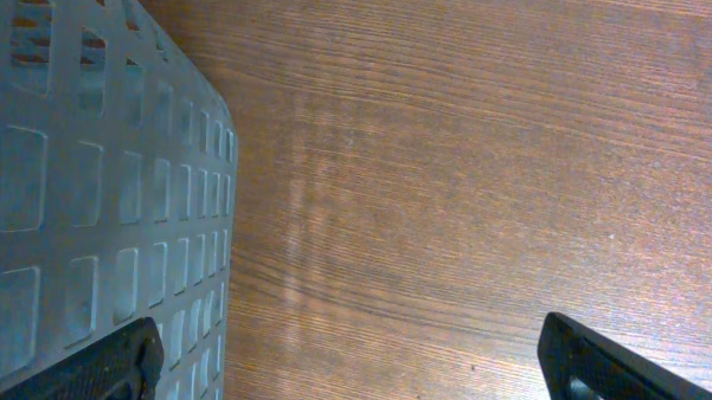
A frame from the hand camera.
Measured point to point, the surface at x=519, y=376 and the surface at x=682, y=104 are 23.9 cm apart.
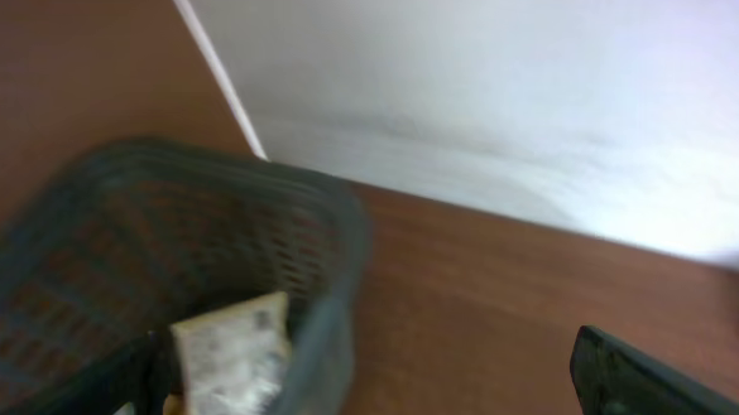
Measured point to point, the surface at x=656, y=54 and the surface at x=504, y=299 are 32.3 cm apart.
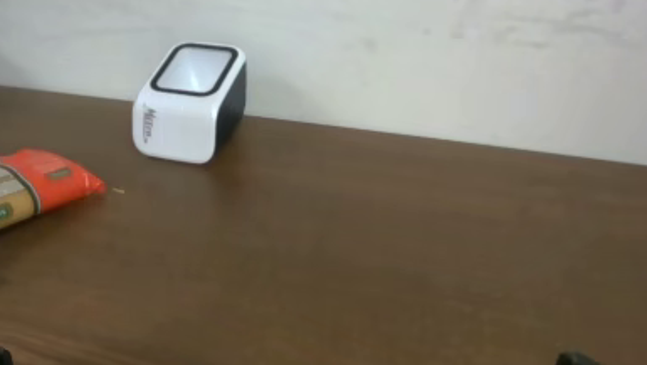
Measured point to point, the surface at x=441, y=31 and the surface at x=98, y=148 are 37.4 cm apart.
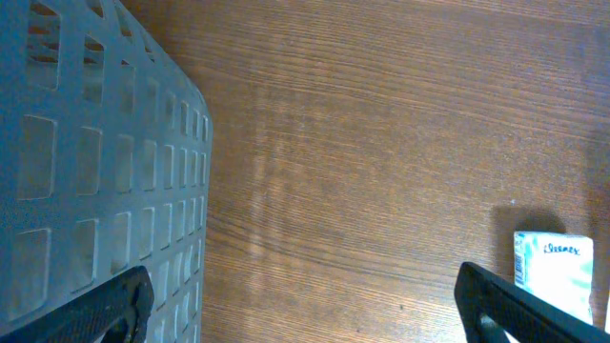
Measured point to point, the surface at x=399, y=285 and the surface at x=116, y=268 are 24.2 cm apart.
